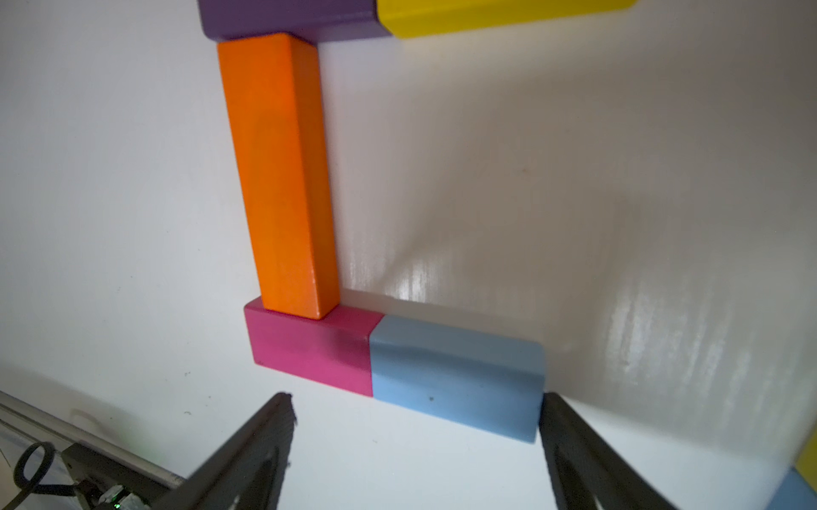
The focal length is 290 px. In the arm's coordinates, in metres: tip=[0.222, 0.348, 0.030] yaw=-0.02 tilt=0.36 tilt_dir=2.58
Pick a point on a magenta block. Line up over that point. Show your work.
Magenta block: at (309, 344)
Spot straight below the gripper: (420, 394)
Error right in the picture ≈ -0.048 m
Error up in the picture ≈ 0.009 m
Picture right, in the arm's axes = (cos(yaw), sin(yaw)) = (cos(-0.02), sin(-0.02)) = (1.000, -0.020)
Picture up, in the arm's axes = (-sin(yaw), cos(yaw)) = (0.020, 1.000)
Move = error right × picture right + error up × picture up = -0.048 × (1.000, -0.020) + 0.009 × (0.020, 1.000) = (-0.048, 0.010) m
New position = tip + move = (0.222, 0.348) + (-0.048, 0.010) = (0.174, 0.358) m
Length of the move = √((-0.048)² + 0.010²) = 0.049 m
Lined up before moving (within 0.02 m)? 0.049 ≥ 0.02, so no
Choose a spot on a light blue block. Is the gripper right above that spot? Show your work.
Light blue block: at (455, 375)
Spot straight below the gripper: (420, 394)
Error right in the picture ≈ 0.012 m
Error up in the picture ≈ 0.010 m
Picture right, in the arm's axes = (cos(yaw), sin(yaw)) = (cos(-0.02), sin(-0.02)) = (1.000, -0.020)
Picture up, in the arm's axes = (-sin(yaw), cos(yaw)) = (0.020, 1.000)
Move = error right × picture right + error up × picture up = 0.012 × (1.000, -0.020) + 0.010 × (0.020, 1.000) = (0.012, 0.010) m
New position = tip + move = (0.222, 0.348) + (0.012, 0.010) = (0.234, 0.358) m
Length of the move = √(0.012² + 0.010²) = 0.016 m
Lined up (within 0.02 m)? 0.016 < 0.02, so yes
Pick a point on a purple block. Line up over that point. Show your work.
Purple block: at (287, 17)
Spot straight below the gripper: (420, 394)
Error right in the picture ≈ -0.041 m
Error up in the picture ≈ 0.112 m
Picture right, in the arm's axes = (cos(yaw), sin(yaw)) = (cos(-0.02), sin(-0.02)) = (1.000, -0.020)
Picture up, in the arm's axes = (-sin(yaw), cos(yaw)) = (0.020, 1.000)
Move = error right × picture right + error up × picture up = -0.041 × (1.000, -0.020) + 0.112 × (0.020, 1.000) = (-0.039, 0.113) m
New position = tip + move = (0.222, 0.348) + (-0.039, 0.113) = (0.183, 0.461) m
Length of the move = √((-0.039)² + 0.113²) = 0.120 m
Lined up before moving (within 0.02 m)? 0.120 ≥ 0.02, so no
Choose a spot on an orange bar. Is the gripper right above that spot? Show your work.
Orange bar: at (278, 176)
Spot straight below the gripper: (420, 394)
Error right in the picture ≈ -0.052 m
Error up in the picture ≈ 0.071 m
Picture right, in the arm's axes = (cos(yaw), sin(yaw)) = (cos(-0.02), sin(-0.02)) = (1.000, -0.020)
Picture up, in the arm's axes = (-sin(yaw), cos(yaw)) = (0.020, 1.000)
Move = error right × picture right + error up × picture up = -0.052 × (1.000, -0.020) + 0.071 × (0.020, 1.000) = (-0.051, 0.072) m
New position = tip + move = (0.222, 0.348) + (-0.051, 0.072) = (0.171, 0.420) m
Length of the move = √((-0.051)² + 0.072²) = 0.088 m
Lined up (within 0.02 m)? 0.088 ≥ 0.02, so no
